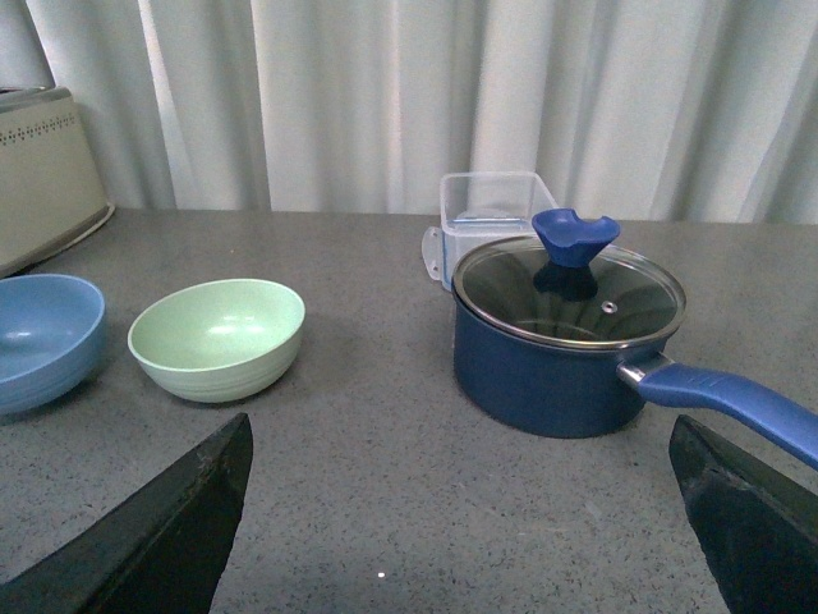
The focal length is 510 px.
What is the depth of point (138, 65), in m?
0.695
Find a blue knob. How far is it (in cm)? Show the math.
Location: (571, 239)
Opposite edges: (536, 230), (604, 245)
Size in the image = sqrt((604 - 536)^2 + (245 - 230)^2) = 70 px
Real size ≈ 4.9 cm
Distance = focal length * real size / size in the image = 510 * 4.9 / 70 = 35.7 cm
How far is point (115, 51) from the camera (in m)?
0.691
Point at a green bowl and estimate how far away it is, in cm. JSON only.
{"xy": [214, 342], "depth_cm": 45.6}
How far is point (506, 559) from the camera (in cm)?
29.0
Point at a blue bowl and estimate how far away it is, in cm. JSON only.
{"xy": [53, 314], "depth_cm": 45.0}
